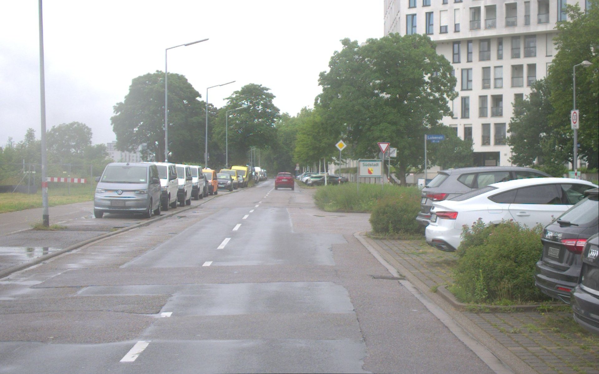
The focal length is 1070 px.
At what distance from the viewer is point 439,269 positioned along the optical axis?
16.7 metres

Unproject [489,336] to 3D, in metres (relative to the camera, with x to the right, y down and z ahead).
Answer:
(1.83, 1.45, 10.18)

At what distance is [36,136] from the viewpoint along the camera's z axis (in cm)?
7944

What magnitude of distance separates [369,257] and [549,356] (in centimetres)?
1009

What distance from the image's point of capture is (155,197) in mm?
36054

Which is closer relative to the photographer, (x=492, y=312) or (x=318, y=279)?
(x=492, y=312)

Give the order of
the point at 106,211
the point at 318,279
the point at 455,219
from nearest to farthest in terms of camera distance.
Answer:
the point at 318,279, the point at 455,219, the point at 106,211

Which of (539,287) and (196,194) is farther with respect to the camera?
(196,194)

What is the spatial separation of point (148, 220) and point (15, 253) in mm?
12385

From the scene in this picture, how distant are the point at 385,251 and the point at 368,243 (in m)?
0.96

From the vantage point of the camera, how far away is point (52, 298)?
42.4 feet

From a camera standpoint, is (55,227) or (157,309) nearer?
(157,309)

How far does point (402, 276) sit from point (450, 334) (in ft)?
18.8

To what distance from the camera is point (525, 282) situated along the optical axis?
12036mm

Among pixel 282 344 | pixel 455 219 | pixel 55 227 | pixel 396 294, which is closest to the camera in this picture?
pixel 282 344

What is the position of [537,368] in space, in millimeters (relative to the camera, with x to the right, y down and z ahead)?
(1880, 1445, 8374)

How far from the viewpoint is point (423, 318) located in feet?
37.9

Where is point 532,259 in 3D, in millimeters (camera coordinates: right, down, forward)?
(2676, 865, 12170)

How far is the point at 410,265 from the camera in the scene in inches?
695

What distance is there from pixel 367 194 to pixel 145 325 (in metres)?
32.2

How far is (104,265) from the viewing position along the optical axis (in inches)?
674

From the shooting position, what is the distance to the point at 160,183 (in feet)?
119

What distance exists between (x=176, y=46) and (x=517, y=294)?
48408 mm
